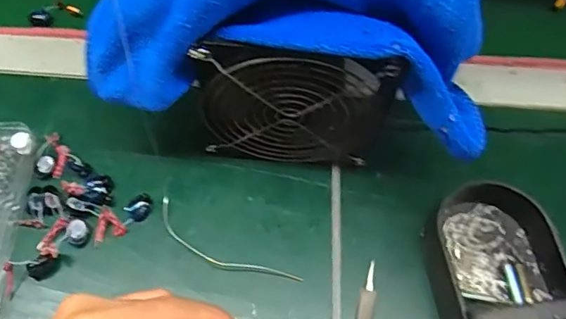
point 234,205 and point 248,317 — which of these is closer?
point 248,317

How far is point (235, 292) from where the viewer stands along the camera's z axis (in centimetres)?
33.2

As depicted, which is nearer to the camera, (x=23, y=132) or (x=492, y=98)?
(x=23, y=132)

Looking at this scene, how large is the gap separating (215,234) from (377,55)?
163 millimetres

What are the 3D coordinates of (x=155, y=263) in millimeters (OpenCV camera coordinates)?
(-87, 70, 340)

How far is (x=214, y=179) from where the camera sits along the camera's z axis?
36.7 centimetres

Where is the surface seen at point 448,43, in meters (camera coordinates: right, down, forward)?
(0.091, -0.064, 0.291)

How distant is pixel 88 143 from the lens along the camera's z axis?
1.242 feet

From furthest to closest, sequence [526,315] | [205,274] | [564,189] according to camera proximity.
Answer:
[564,189], [205,274], [526,315]

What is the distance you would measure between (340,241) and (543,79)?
22.9cm

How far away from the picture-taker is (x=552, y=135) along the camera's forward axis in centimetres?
41.3

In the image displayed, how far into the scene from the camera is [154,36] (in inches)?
11.18

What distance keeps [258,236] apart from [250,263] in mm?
20

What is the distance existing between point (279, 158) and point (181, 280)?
11.5 centimetres

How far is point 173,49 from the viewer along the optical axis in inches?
10.99

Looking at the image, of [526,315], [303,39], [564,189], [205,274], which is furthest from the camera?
[564,189]

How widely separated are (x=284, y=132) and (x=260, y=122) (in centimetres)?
1.9

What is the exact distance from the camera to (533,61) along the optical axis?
1.468 feet

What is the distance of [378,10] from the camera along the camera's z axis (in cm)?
27.9

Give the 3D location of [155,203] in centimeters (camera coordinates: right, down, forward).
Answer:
(-9.0, 3.1, 35.1)

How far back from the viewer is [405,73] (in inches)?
11.51

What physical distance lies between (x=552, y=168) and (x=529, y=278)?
9.6cm

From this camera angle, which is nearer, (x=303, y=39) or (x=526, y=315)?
(x=303, y=39)
